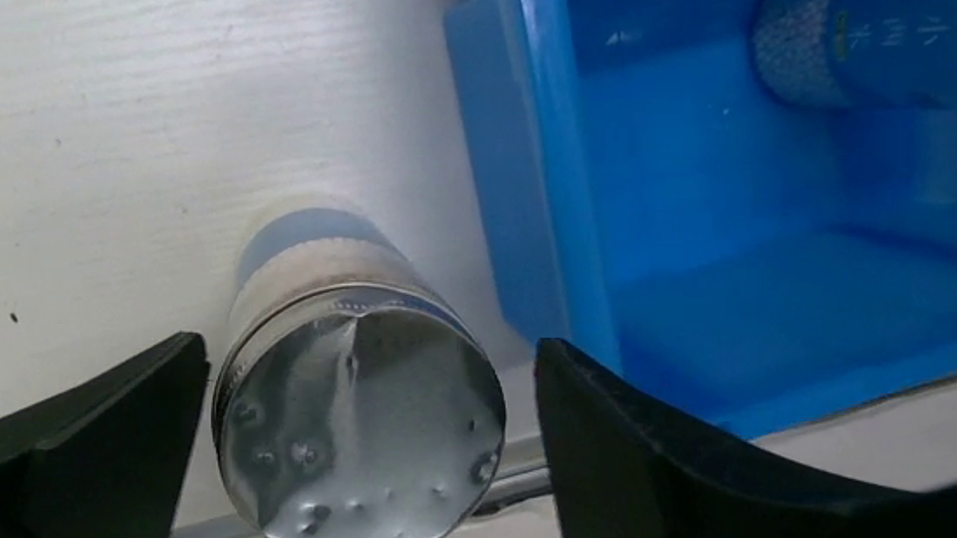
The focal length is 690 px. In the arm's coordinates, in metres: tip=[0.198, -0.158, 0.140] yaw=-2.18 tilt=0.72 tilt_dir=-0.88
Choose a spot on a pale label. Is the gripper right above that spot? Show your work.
Pale label: at (321, 265)
Going straight down, the gripper lands at: (366, 351)
Offset right in the picture ~ -0.008 m
Offset up in the picture ~ 0.017 m
Picture right, in the arm's axes = (cos(yaw), sin(yaw)) = (cos(-2.18), sin(-2.18)) = (-0.572, -0.820)
Picture up, in the arm's axes = (-sin(yaw), cos(yaw)) = (0.820, -0.572)
Move = offset right * picture right + offset up * picture up = -0.008 * (-0.572, -0.820) + 0.017 * (0.820, -0.572) = (0.019, -0.003) m
Goal = tip + move = (0.198, -0.158) + (0.019, -0.003) = (0.217, -0.161) m
Distance to move = sqrt(0.019**2 + (-0.003)**2) = 0.019 m
Lined up (within 0.02 m)? 0.019 < 0.02, so yes
